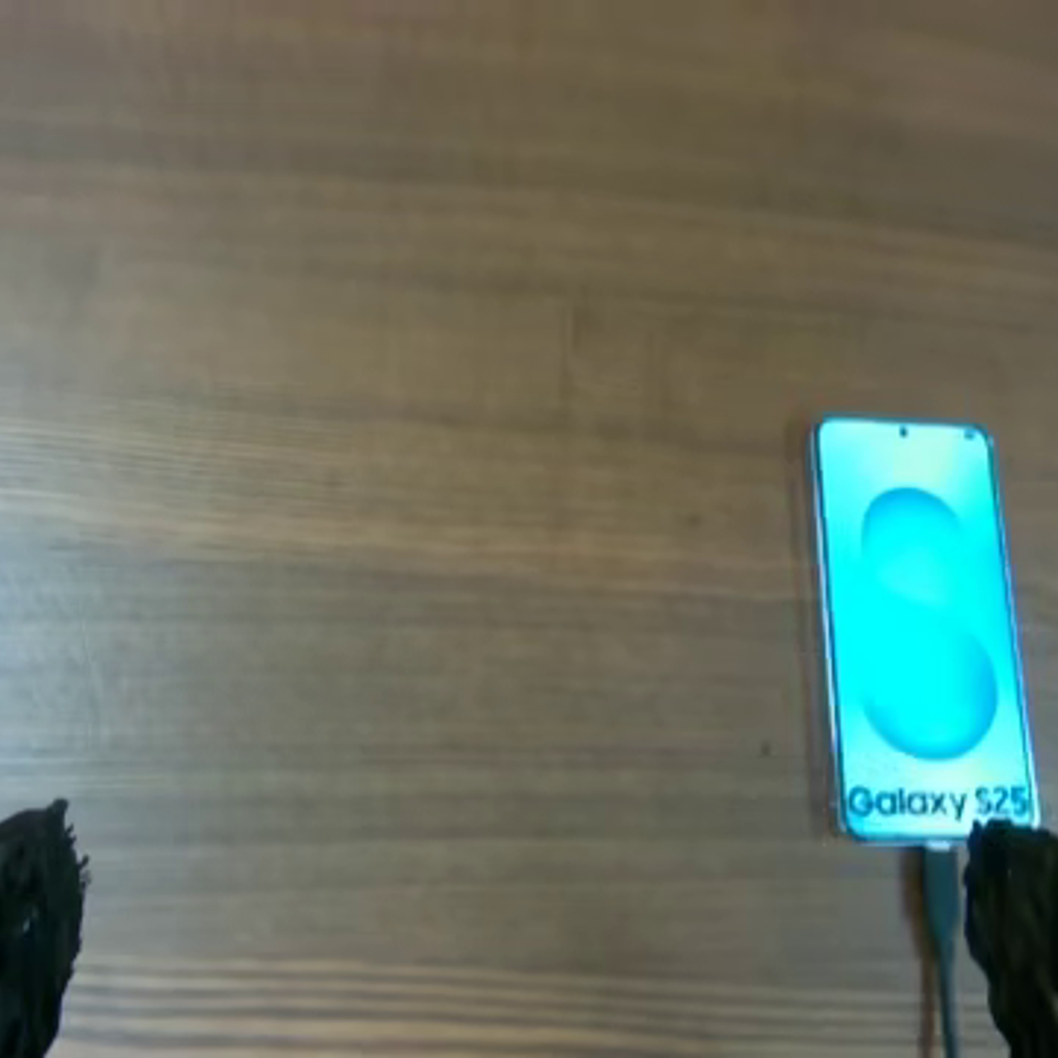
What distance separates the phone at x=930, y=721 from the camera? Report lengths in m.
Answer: Depth: 0.320 metres.
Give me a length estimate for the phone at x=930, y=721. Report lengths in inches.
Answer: It's 5.8 inches long.
